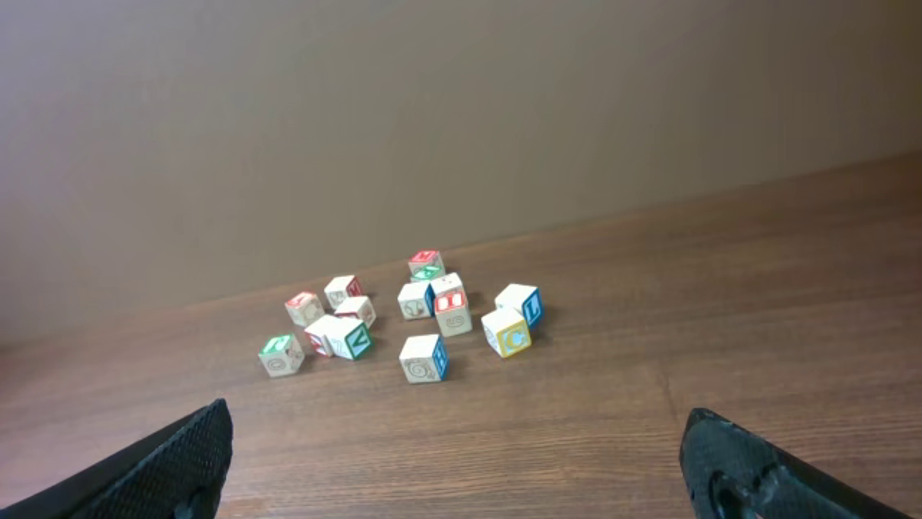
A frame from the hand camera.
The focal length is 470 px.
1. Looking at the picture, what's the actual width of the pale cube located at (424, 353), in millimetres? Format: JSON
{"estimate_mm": 39}
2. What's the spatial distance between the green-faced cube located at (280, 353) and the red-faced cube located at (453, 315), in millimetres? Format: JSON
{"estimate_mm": 181}
